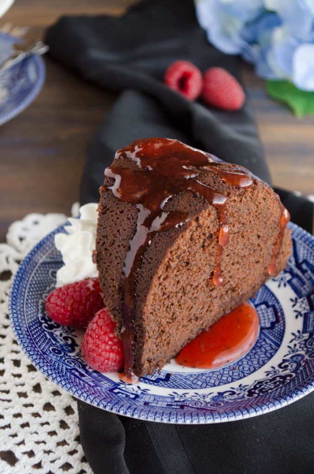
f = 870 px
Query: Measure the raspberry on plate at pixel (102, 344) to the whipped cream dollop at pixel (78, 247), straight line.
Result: About 60 millimeters
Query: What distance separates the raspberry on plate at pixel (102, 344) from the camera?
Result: About 363 millimeters
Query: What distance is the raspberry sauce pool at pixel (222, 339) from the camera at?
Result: About 392 millimeters
